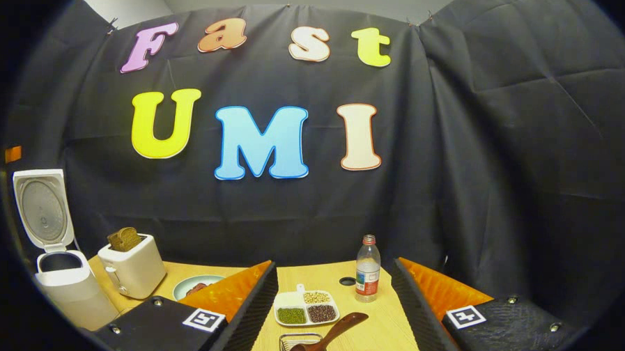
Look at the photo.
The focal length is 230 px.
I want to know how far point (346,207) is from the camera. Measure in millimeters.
Maybe 870 mm.
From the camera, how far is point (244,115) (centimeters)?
It's roughly 81.6 cm from the lens.
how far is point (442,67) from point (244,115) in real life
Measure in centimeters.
The distance is about 91.9 cm.
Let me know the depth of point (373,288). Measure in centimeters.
Close to 49.1 cm.
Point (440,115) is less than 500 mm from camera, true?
No
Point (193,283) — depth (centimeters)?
54.9 cm or so.
